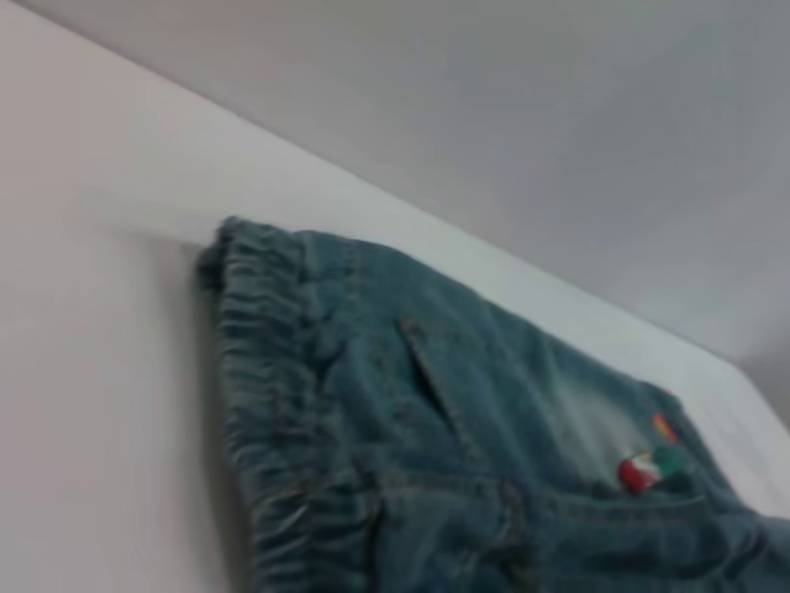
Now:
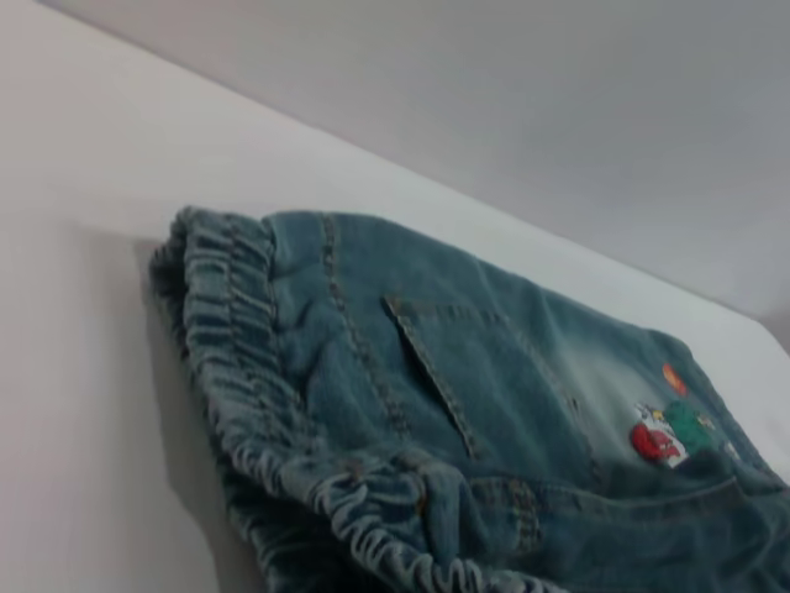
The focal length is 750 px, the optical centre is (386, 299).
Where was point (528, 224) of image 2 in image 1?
[533, 275]
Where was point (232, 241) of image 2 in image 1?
[268, 249]
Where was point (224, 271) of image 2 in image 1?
[258, 274]
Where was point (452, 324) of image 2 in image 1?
[456, 348]
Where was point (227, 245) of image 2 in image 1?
[263, 252]
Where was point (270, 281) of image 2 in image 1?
[300, 284]
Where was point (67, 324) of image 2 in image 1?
[126, 305]
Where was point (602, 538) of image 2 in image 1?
[582, 537]
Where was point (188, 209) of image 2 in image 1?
[232, 218]
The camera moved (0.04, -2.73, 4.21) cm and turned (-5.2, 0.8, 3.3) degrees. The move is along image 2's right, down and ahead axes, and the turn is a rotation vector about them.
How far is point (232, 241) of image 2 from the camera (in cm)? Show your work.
Match in image 1: (268, 249)
Lens distortion: small
Corrected for the turn = (268, 249) rotated by (5.2, -0.8, -3.3) degrees = (251, 187)
Parallax in y = 187 - 241 = -54 px
Pixels from centre = 187 - 299 = -112 px
Depth = (focal length * move down - pixels from centre * move ahead) / parallax = (750 * (-2.73) - (-112) * 4.21) / (-54) = (-2047.5 - (-471.52)) / (-54) = -1575.98 / (-54) = 29.2 cm
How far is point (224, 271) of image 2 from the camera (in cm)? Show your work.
Match in image 1: (258, 274)
Lens distortion: small
Corrected for the turn = (258, 274) rotated by (5.2, -0.8, -3.3) degrees = (243, 213)
Parallax in y = 213 - 271 = -58 px
Pixels from centre = 213 - 299 = -86 px
Depth = (focal length * move down - pixels from centre * move ahead) / parallax = (750 * (-2.73) - (-86) * 4.21) / (-58) = (-2047.5 - (-362.06)) / (-58) = -1685.44 / (-58) = 29.1 cm
